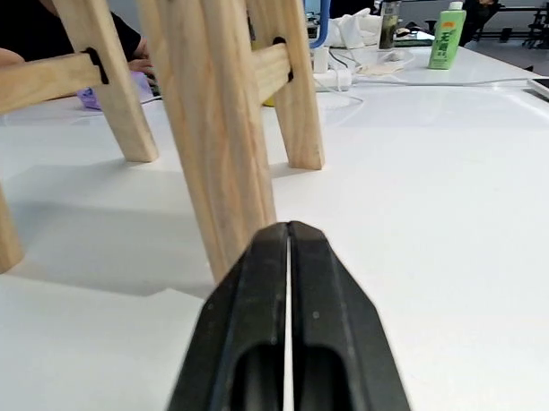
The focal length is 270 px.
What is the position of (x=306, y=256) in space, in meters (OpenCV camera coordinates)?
(0.009, 0.014, 0.072)

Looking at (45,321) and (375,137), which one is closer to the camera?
(45,321)

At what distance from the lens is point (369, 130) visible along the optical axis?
1.223 feet

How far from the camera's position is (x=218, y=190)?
0.13m

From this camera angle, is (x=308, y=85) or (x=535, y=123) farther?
(x=535, y=123)

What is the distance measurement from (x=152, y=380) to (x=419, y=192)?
23.2 cm

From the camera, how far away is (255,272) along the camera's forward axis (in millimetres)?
69

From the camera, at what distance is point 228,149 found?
0.12m

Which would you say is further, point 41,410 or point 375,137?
point 375,137

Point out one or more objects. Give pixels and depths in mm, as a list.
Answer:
- crossbar (39,81): 204 mm

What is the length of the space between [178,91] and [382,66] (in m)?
0.81

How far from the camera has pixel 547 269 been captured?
155 millimetres

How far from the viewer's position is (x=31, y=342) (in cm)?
14.0

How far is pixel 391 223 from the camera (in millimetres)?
203

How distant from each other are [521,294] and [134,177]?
1.109 feet

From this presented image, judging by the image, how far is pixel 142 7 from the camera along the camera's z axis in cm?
11.1

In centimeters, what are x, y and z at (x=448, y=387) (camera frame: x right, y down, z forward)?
(7.1, 7.5, 10.6)

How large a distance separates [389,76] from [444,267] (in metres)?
0.63
